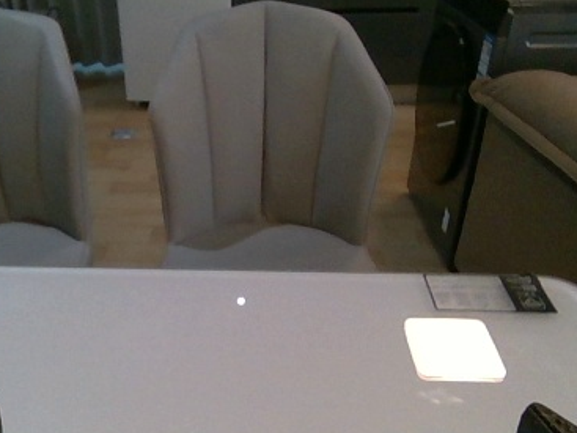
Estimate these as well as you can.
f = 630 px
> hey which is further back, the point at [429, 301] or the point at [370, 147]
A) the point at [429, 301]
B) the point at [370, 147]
B) the point at [370, 147]
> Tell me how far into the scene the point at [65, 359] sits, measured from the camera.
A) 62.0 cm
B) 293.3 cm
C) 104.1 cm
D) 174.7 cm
A) 62.0 cm
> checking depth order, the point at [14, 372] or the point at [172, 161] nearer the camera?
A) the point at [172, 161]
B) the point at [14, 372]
B) the point at [14, 372]
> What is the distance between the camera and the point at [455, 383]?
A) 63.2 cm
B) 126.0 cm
A) 63.2 cm
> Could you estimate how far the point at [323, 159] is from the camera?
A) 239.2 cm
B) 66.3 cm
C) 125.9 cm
C) 125.9 cm
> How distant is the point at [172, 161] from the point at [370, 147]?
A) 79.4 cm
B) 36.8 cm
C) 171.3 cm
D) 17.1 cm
B) 36.8 cm
